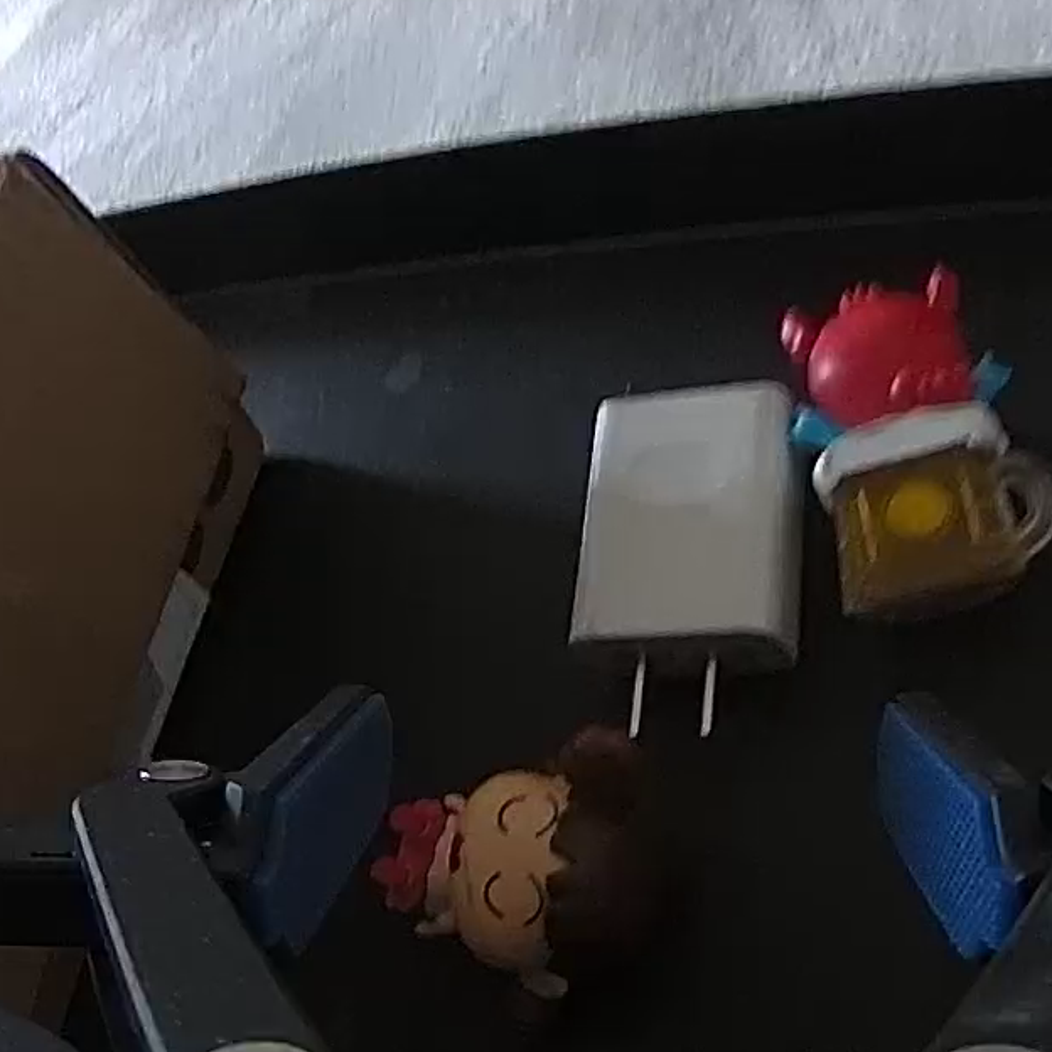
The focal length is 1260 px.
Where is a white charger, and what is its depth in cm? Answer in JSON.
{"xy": [695, 498], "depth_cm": 21.2}
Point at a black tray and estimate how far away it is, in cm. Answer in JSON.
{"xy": [432, 324], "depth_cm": 28.6}
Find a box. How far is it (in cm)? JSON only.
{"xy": [2, 452], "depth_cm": 20.4}
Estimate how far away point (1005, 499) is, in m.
0.192
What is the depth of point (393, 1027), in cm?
18.9
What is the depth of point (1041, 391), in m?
0.219
